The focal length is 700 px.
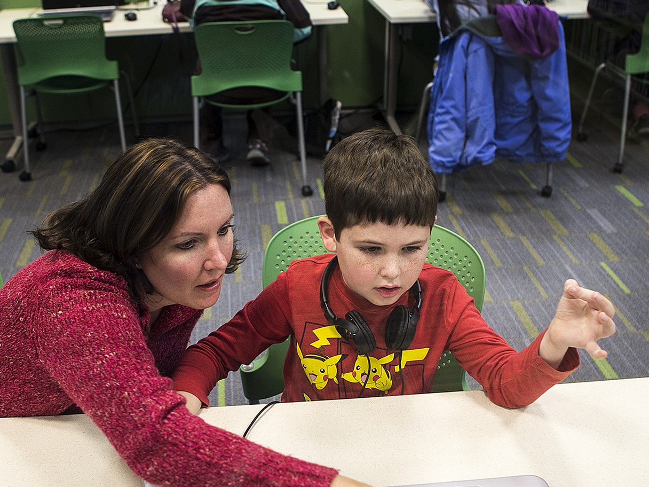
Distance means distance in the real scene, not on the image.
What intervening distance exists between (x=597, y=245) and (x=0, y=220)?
2.57m

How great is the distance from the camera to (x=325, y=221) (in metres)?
1.19

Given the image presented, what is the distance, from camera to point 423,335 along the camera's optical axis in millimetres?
1183

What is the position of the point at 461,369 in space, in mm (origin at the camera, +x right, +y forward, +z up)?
(260, 1324, -240)

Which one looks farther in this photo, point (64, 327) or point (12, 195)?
point (12, 195)

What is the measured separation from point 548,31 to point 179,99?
2.21m

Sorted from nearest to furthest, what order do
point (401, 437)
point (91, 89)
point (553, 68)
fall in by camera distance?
point (401, 437)
point (553, 68)
point (91, 89)

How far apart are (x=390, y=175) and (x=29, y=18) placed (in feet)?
8.78

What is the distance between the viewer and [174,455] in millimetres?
766

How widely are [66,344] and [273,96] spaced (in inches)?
104

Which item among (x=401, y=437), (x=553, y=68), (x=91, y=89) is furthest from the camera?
(x=91, y=89)

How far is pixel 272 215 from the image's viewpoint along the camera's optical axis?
3.13 metres

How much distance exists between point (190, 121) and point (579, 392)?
138 inches

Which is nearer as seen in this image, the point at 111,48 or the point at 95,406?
the point at 95,406

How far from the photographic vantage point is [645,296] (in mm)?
2542

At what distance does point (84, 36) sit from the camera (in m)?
3.26

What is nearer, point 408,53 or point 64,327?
point 64,327

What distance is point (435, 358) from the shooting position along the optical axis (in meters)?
1.19

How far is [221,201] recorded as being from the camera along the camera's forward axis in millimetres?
1002

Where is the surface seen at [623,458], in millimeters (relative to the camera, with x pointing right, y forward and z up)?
(405, 947, -292)

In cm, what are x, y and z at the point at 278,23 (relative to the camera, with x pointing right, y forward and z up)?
(-20, 308, 96)

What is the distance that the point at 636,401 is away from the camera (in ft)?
3.46

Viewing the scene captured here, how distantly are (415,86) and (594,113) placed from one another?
1.06m
